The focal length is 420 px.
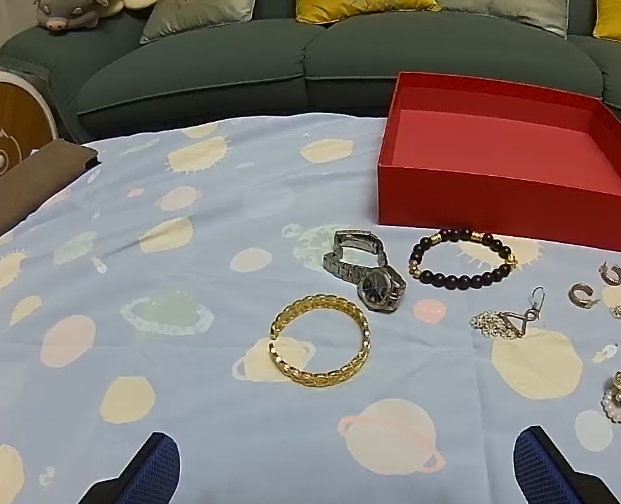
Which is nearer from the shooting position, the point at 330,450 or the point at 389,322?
the point at 330,450

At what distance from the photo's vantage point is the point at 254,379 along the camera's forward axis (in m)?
0.215

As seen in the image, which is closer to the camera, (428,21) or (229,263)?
(229,263)

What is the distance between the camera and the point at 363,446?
6.96 inches

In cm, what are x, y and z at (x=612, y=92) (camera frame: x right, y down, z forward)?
(68.3, -41.3, 74.9)

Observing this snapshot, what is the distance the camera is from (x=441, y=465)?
0.538 feet

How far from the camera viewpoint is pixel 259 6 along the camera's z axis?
1264mm

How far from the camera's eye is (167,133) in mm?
499

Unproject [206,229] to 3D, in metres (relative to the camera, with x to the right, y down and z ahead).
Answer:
(-0.082, -0.019, 0.328)

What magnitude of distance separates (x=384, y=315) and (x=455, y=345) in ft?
0.148

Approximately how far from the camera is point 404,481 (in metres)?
0.161

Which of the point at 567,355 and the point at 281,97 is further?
the point at 281,97

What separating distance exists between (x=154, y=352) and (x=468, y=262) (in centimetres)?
20.9

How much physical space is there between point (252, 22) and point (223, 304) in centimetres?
114.8

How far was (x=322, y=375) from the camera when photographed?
210mm

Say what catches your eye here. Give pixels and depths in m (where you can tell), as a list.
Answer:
- silver watch (367,270): 0.255 m
- green sofa (347,55): 0.893 m
- empty red box (523,207): 0.259 m
- dark bead bracelet (460,258)
- gold bangle (317,337)
- silver chain (503,322)

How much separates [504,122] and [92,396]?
0.475 meters

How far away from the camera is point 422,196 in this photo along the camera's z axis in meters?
0.275
